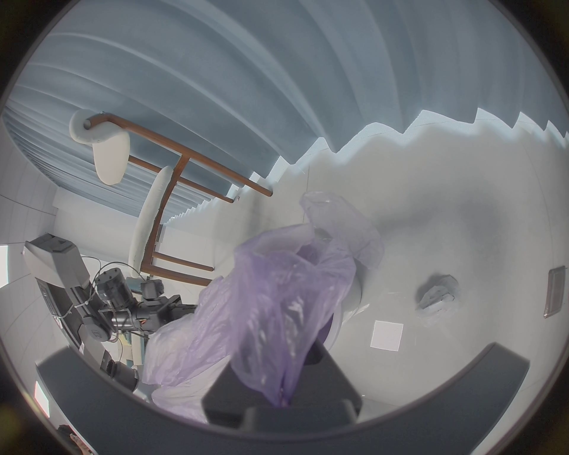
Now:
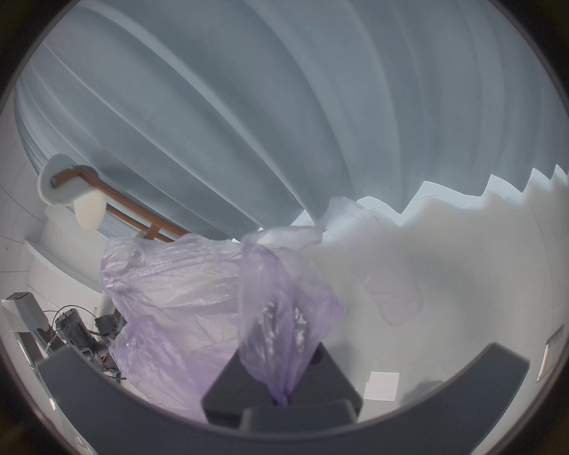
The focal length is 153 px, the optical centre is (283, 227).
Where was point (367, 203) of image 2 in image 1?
[373, 129]
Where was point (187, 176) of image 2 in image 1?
[213, 111]
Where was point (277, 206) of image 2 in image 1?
[294, 134]
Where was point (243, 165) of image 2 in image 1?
[265, 95]
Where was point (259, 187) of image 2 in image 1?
[278, 116]
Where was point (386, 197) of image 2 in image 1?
[390, 122]
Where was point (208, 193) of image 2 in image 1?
[232, 126]
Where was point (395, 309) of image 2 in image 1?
[402, 210]
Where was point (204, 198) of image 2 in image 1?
[227, 131]
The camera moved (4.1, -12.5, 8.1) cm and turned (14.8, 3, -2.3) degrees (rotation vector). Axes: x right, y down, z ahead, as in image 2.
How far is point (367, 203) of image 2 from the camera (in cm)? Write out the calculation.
Same point in image 1: (373, 129)
Lens distortion: too large to triangulate
Depth ≈ 42.0 cm
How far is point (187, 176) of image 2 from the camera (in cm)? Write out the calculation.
Same point in image 1: (213, 111)
Lens distortion: too large to triangulate
Depth ≈ 39.7 cm
